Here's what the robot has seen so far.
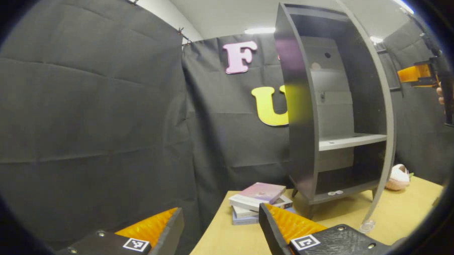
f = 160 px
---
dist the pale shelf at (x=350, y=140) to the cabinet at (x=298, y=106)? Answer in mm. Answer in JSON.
{"estimate_mm": 256}
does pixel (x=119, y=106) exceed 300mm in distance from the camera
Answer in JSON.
{"estimate": true}
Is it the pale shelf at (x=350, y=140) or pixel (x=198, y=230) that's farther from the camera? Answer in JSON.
{"estimate": "pixel (x=198, y=230)"}
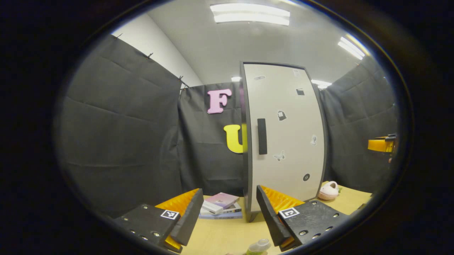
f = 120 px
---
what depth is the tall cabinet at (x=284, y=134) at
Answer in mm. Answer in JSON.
{"estimate_mm": 418}
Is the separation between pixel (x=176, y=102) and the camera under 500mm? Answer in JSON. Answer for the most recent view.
{"estimate": false}
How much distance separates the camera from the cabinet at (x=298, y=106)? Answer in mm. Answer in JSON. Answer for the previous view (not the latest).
{"estimate_mm": 571}
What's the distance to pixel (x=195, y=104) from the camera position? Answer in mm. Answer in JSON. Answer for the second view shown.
{"estimate_mm": 1230}
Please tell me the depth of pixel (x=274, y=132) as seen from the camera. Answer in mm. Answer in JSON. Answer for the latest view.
{"estimate_mm": 424}
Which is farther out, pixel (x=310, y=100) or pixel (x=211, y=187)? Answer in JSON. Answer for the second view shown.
{"estimate": "pixel (x=211, y=187)"}
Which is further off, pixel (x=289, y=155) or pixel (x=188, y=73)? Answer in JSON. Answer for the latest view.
{"estimate": "pixel (x=188, y=73)"}
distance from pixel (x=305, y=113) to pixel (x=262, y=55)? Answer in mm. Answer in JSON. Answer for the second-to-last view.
{"estimate_mm": 878}
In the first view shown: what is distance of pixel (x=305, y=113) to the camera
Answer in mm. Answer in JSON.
{"estimate_mm": 493}
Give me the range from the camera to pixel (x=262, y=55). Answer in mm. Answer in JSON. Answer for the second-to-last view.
{"estimate_mm": 1143}
